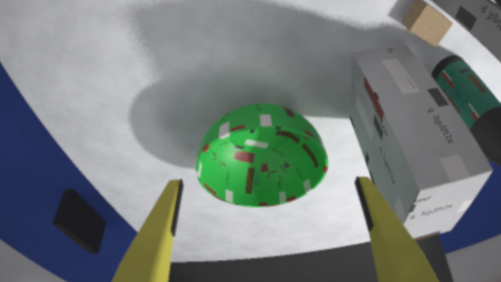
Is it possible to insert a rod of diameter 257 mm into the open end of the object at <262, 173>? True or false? False
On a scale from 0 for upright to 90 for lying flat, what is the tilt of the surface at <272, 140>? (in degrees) 90°
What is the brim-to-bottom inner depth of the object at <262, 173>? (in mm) 72 mm
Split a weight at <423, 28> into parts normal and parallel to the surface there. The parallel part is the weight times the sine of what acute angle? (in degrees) 0°
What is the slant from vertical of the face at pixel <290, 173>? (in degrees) 24°
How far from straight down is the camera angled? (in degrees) 47°
